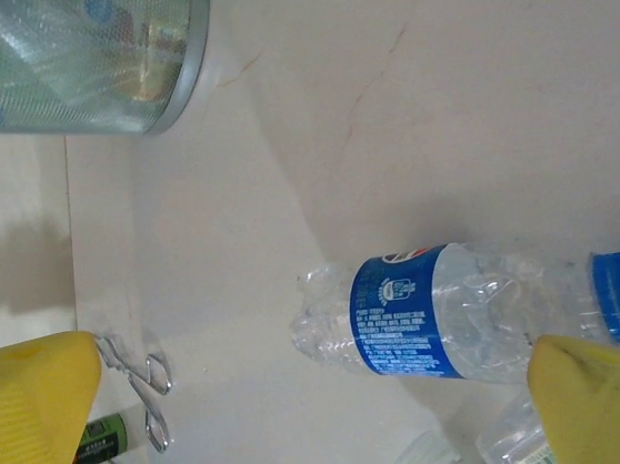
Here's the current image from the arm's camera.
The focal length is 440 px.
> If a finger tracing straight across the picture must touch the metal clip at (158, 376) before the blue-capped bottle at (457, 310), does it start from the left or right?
left
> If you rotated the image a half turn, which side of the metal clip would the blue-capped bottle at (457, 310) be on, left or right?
left
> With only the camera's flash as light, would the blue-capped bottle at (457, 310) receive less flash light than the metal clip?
no
